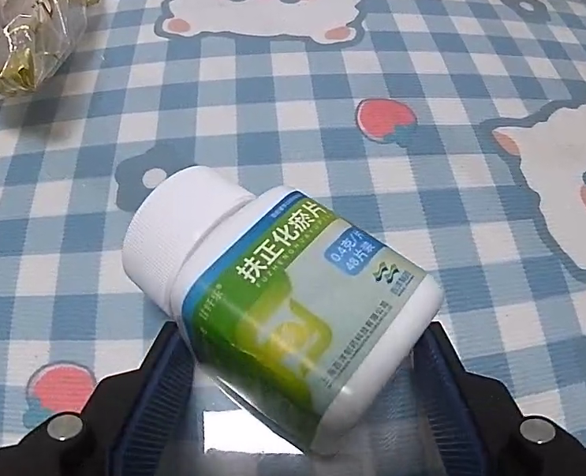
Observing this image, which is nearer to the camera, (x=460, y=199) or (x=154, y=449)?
(x=154, y=449)

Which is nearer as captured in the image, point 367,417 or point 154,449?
point 154,449

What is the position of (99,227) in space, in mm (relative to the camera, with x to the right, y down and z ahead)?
(-63, -3, 150)

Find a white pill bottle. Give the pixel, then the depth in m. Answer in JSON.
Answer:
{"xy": [288, 316], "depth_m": 0.090}

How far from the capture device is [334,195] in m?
0.158

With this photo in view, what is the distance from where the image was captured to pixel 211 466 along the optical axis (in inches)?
4.56

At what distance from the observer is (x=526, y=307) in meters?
0.139

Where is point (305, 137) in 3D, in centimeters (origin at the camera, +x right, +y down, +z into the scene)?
(0.4, -3.6, 17.0)

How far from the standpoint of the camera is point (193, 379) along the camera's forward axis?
0.125 m

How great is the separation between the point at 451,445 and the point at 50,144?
0.167 m

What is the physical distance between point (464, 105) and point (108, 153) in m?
0.139

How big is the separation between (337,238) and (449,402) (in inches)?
1.57

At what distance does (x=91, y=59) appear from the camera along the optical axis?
19.2 centimetres

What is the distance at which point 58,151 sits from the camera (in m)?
0.166

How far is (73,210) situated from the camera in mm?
153

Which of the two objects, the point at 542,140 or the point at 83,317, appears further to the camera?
the point at 542,140

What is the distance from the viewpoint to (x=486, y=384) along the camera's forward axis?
8.6 cm

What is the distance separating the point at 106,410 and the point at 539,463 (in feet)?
0.244
